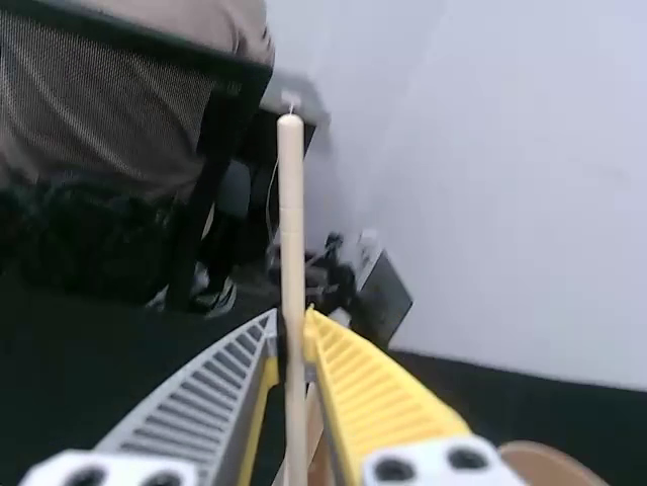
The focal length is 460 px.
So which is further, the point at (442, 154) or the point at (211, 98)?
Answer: point at (442, 154)
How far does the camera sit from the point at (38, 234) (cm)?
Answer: 65
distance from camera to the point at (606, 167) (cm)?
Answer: 85
